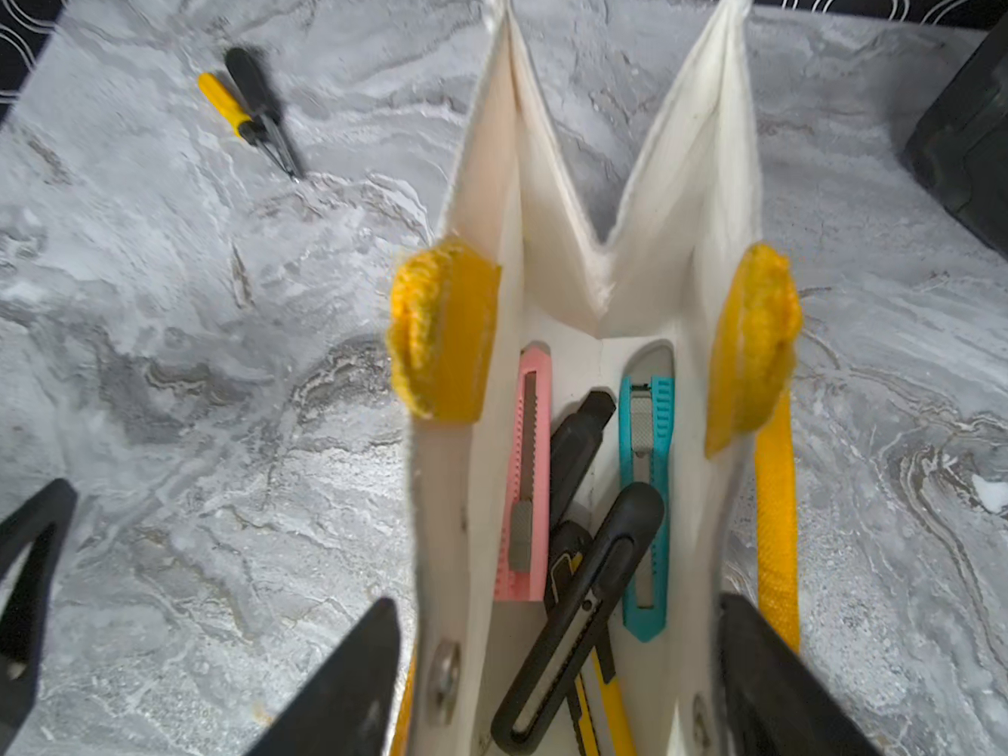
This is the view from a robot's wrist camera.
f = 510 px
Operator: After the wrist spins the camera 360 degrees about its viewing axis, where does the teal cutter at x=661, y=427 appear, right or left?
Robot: Right
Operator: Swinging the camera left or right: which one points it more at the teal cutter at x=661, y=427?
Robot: Right
